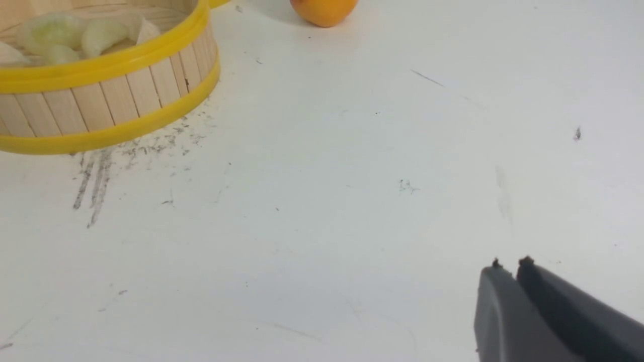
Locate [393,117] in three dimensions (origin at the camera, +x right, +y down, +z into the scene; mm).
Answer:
(51, -59, 377)

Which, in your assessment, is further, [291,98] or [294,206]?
[291,98]

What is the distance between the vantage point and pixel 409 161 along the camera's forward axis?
336 mm

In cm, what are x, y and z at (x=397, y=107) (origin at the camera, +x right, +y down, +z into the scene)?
(5.6, -7.0, 38.8)

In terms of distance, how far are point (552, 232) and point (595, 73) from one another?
223mm

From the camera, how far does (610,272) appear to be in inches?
10.31

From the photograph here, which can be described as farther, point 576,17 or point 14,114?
point 576,17

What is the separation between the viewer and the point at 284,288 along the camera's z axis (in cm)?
25.5

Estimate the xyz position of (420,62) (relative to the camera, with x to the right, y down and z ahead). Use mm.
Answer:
(87, -124, 445)

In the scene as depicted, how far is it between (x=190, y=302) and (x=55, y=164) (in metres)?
0.173

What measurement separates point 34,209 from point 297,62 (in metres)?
0.257

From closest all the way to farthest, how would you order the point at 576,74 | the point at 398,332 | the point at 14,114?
the point at 398,332 < the point at 14,114 < the point at 576,74

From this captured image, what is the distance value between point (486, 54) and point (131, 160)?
34.2 centimetres

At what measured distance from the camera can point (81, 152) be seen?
0.346 meters

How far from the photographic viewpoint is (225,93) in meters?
0.407

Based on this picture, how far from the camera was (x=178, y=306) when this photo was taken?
248mm

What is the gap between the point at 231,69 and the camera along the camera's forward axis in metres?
0.438

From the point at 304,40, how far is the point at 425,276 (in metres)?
0.315

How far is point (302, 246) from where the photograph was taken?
0.911ft

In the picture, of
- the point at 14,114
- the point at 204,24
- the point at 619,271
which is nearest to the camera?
the point at 619,271

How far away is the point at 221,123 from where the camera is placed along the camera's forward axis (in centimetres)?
37.3

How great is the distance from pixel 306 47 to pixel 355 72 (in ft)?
0.235

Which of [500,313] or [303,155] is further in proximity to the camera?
[303,155]
